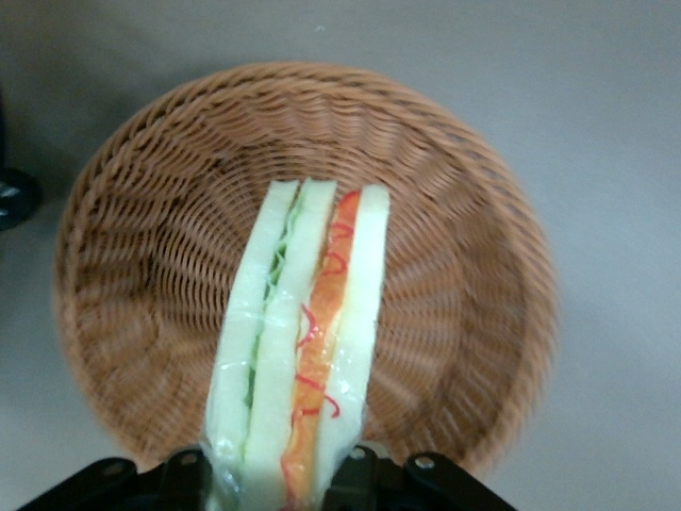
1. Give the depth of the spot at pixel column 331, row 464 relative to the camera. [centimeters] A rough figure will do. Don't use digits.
Ten centimetres.
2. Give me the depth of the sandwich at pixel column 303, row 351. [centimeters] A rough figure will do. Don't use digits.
Eleven centimetres.
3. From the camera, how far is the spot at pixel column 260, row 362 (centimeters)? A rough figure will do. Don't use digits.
Eleven centimetres.
